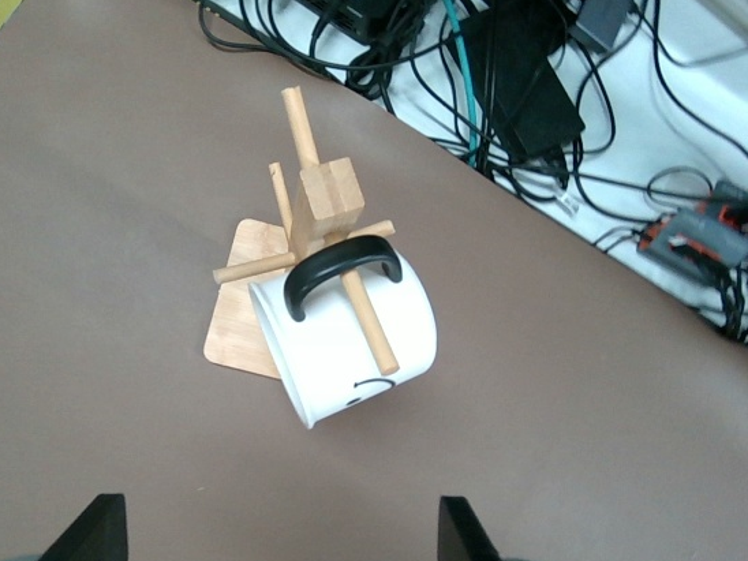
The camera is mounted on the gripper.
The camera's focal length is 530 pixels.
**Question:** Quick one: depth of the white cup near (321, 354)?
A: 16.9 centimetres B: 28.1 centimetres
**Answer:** B

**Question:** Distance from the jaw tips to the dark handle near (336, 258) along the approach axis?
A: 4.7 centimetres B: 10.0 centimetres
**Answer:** B

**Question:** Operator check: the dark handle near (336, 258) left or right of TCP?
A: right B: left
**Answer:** A

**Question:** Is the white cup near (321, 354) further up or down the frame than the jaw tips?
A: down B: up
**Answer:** B

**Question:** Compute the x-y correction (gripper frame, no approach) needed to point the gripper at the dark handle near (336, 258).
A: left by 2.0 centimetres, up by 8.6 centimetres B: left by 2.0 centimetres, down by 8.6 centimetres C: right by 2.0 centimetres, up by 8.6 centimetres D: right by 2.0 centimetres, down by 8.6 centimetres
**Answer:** C

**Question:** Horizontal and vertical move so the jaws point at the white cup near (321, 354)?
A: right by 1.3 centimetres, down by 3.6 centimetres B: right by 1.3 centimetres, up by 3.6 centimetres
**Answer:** B

